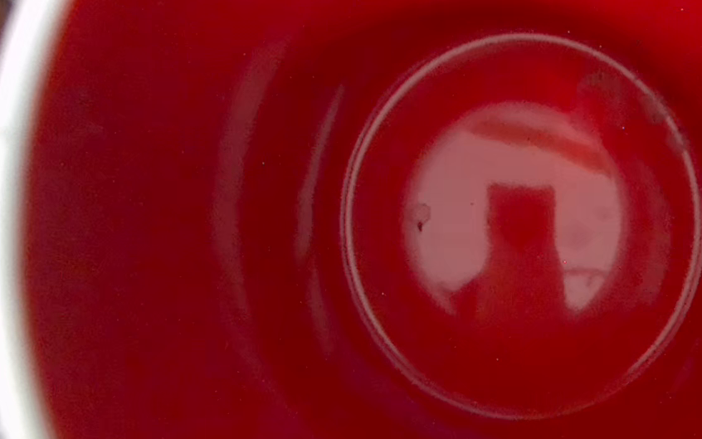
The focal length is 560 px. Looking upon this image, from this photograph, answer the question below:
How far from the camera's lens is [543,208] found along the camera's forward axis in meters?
0.12

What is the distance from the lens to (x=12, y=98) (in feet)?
0.17

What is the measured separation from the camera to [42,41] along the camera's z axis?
0.05 m

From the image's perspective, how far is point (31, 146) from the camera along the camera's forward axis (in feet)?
0.17

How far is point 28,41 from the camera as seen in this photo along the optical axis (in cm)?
5.1
